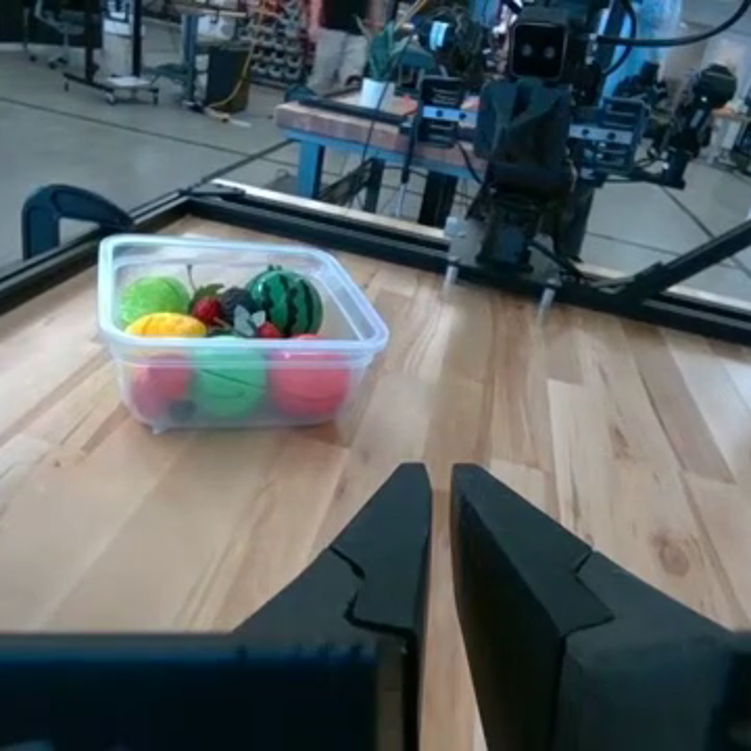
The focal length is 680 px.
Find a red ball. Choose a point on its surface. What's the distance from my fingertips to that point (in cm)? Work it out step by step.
Where the fingertips would meet: at (451, 499), depth ≈ 11.0 cm
Red ball: at (311, 386), depth ≈ 40.6 cm
Ahead = object depth - fingertip depth = 40.6 - 11.0 = 29.6 cm
Right of the fingertips ≈ -5.6 cm
Down from the fingertips ≈ -1.6 cm
Straight-line distance = sqrt(ahead^2 + right^2 + down^2) = sqrt(29.6^2 + (-5.6)^2 + (-1.6)^2) = 30.2 cm
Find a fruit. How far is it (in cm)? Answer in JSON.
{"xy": [155, 293], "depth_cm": 45.6}
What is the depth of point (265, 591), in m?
0.31
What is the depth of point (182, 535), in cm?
32.7
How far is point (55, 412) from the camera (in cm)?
39.3
